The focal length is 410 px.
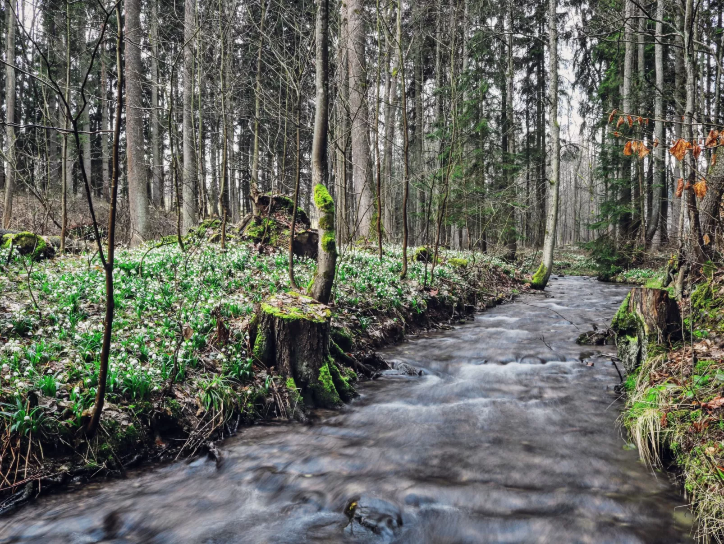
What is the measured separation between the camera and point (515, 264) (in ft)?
59.5

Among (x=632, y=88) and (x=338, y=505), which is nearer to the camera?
(x=338, y=505)

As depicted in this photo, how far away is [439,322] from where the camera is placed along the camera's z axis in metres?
9.32

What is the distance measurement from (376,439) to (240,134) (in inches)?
1044

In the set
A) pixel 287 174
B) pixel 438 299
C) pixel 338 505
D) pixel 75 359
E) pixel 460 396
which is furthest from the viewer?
pixel 287 174

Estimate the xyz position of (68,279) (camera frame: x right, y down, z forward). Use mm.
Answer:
(-4801, 118, 6645)

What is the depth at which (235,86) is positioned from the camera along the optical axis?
15.8 meters

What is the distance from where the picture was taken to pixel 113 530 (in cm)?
296

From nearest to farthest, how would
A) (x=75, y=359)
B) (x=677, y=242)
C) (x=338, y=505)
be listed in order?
(x=338, y=505)
(x=75, y=359)
(x=677, y=242)

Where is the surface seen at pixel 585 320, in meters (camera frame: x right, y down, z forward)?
(5.07, 1.10, 9.23)

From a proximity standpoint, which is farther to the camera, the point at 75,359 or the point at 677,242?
the point at 677,242

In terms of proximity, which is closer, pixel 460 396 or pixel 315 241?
pixel 460 396

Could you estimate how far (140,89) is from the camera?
40.8ft

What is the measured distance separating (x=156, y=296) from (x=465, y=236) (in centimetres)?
2588

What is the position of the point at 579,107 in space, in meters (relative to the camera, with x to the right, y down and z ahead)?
(12.23, -9.23, 22.86)

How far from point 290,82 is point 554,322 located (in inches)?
312

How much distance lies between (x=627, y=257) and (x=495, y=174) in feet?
22.0

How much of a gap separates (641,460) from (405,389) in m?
2.83

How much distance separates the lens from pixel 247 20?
567 inches

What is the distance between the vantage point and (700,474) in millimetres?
2959

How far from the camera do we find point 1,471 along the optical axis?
3086mm

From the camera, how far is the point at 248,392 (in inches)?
183

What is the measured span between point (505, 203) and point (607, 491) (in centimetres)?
1187
